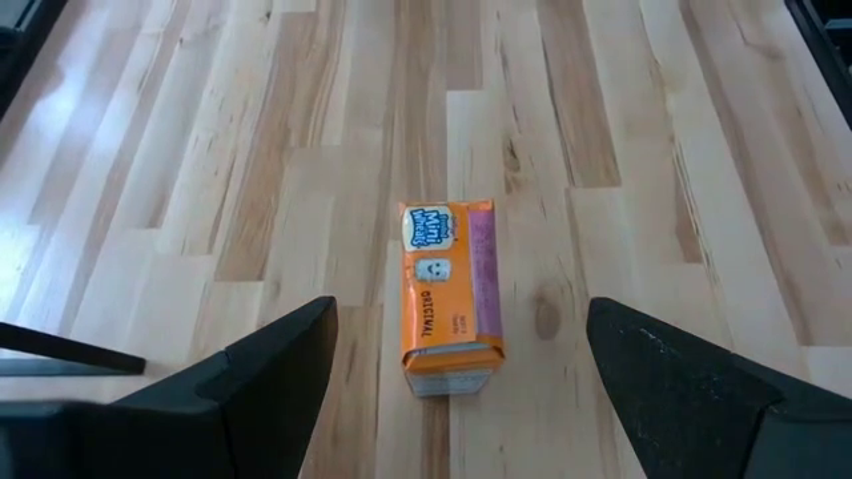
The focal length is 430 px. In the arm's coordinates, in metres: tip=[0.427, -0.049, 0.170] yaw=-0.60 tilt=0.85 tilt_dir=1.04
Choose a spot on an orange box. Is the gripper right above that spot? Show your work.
Orange box: at (450, 327)
Where the gripper would land: (468, 373)
Offset right in the image ≈ -0.007 m
Offset up in the image ≈ 0.014 m
Image right, in the arm's axes = (cos(yaw), sin(yaw)) = (cos(-0.60), sin(-0.60)) = (0.825, -0.565)
Image up, in the arm's axes = (-sin(yaw), cos(yaw)) = (0.565, 0.825)
Move = offset right · image right + offset up · image up = -0.007 · (0.825, -0.565) + 0.014 · (0.565, 0.825) = (0.002, 0.016) m
Goal = tip + move = (0.427, -0.049) + (0.002, 0.016) = (0.429, -0.033) m
Distance to move = √(0.002² + 0.016²) = 0.016 m
Lined up (within 0.02 m)? 0.016 < 0.02, so yes
